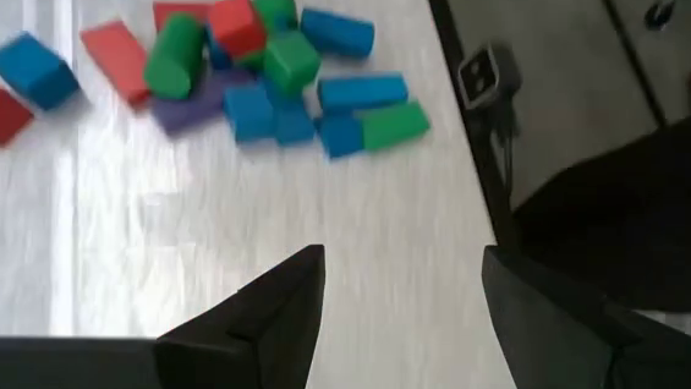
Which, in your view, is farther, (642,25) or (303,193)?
(642,25)

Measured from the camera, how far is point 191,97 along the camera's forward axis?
282mm

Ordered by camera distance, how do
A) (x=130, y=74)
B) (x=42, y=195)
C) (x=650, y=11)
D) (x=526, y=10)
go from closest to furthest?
(x=42, y=195), (x=130, y=74), (x=526, y=10), (x=650, y=11)

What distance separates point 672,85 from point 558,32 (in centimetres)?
63.5

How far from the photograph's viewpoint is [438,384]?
278 mm

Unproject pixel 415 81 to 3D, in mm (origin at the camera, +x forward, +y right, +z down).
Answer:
(363, 64, -104)

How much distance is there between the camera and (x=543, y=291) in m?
0.074

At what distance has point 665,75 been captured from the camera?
1794 millimetres

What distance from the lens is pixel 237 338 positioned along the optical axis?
61mm

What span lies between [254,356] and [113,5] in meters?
0.344

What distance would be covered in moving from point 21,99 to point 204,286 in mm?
175

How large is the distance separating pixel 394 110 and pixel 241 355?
11.38 inches

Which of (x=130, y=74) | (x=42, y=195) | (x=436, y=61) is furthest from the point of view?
(x=436, y=61)

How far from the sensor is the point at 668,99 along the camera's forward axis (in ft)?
5.714

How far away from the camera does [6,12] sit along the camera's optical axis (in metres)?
0.285

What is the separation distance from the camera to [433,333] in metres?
0.290

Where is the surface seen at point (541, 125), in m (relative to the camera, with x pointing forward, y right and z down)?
(1.477, 0.741, -0.262)

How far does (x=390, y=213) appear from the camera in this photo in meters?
0.312

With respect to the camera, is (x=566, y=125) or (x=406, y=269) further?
(x=566, y=125)

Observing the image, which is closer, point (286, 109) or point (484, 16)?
point (286, 109)

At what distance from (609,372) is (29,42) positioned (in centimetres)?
33.1

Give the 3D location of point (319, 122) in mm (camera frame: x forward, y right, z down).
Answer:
(314, -20, -57)

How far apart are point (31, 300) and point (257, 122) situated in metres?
0.172
